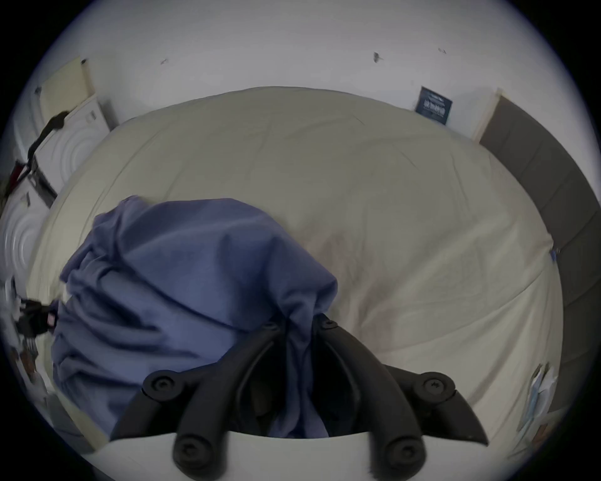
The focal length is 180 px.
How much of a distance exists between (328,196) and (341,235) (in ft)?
0.148

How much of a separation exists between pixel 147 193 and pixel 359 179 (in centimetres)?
25.9

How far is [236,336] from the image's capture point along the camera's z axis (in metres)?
0.106

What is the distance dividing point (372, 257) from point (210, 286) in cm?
13.0

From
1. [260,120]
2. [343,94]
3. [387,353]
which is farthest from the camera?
[343,94]

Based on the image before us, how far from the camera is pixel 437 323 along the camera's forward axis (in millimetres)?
115

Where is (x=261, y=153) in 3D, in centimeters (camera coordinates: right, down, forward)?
(-4.8, -10.8, 20.0)

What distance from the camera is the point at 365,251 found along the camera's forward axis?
0.145 m

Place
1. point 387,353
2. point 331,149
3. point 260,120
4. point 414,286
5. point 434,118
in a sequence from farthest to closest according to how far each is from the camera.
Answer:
point 434,118
point 260,120
point 331,149
point 414,286
point 387,353

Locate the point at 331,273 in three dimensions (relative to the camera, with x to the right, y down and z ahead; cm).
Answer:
(2.4, 2.5, 13.5)

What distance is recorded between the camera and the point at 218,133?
0.227 metres

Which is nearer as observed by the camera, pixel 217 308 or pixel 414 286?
pixel 217 308

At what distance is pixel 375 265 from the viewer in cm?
14.0

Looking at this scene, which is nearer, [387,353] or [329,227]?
[387,353]

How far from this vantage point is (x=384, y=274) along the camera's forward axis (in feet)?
0.447

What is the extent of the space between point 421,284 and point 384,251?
4.7 cm

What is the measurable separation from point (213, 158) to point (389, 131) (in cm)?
31.2

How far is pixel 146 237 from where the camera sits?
0.121m

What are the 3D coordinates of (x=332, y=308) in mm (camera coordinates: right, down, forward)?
(24, 49, 122)

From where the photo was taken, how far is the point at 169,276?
11.2cm

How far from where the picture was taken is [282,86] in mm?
419

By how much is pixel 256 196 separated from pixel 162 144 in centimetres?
23.7

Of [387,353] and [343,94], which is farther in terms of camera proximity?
[343,94]
